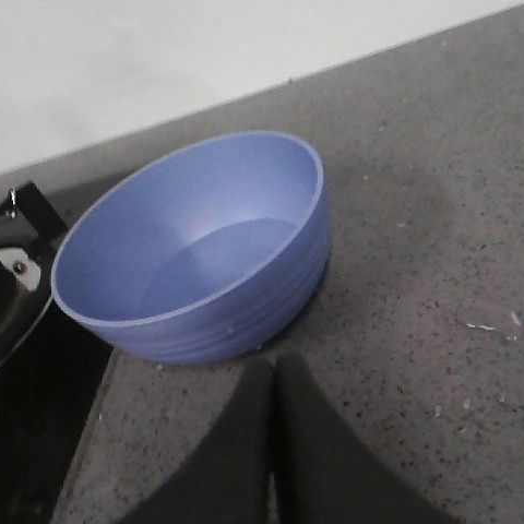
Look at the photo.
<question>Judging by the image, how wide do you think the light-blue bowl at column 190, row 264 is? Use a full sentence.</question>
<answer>Width-wise, the light-blue bowl at column 190, row 264 comes in at 13.2 cm.</answer>
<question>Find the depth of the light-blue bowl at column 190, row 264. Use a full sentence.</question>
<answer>From where the picture was taken, the light-blue bowl at column 190, row 264 is about 33.6 cm away.</answer>
